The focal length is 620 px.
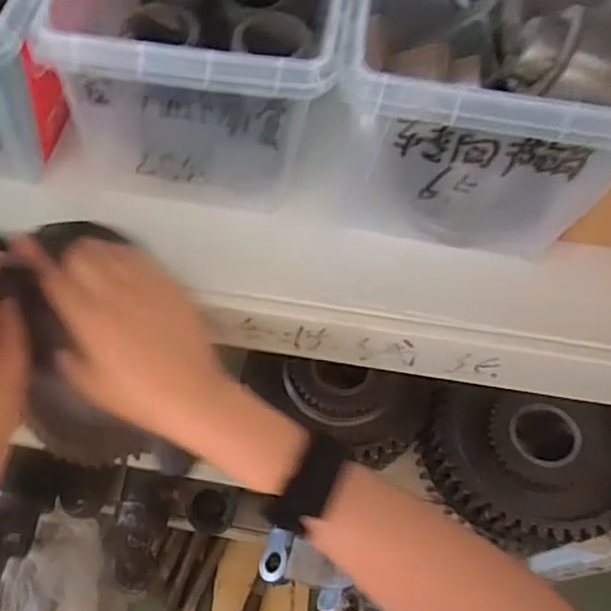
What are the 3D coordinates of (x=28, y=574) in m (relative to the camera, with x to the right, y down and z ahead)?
(-0.558, 0.546, 1.111)

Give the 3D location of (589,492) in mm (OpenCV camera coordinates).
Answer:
(269, 191, 663)

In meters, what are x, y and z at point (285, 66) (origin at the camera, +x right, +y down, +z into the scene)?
(-0.014, -0.112, 0.329)

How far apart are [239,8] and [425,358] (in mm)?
258

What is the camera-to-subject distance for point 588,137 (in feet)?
1.157

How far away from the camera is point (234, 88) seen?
13.04 inches

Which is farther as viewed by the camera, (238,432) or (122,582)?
(122,582)

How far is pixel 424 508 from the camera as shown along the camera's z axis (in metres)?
0.351

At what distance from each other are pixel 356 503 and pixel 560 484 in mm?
393

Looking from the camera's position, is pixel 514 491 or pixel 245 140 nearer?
pixel 245 140

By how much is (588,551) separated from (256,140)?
67.9 cm

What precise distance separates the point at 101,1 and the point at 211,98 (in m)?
0.168

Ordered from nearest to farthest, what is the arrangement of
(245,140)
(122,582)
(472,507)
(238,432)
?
(238,432) < (245,140) < (472,507) < (122,582)

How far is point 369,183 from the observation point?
406mm

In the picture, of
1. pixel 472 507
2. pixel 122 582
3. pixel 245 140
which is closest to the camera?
pixel 245 140

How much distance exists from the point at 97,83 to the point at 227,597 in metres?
1.166

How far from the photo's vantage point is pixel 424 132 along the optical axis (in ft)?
1.190

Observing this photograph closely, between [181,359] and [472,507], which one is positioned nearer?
[181,359]

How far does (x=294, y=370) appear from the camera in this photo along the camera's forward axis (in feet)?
2.314

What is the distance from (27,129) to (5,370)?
0.512ft

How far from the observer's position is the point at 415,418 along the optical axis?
2.279 feet

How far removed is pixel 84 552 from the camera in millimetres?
1165

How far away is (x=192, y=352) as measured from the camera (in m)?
0.357
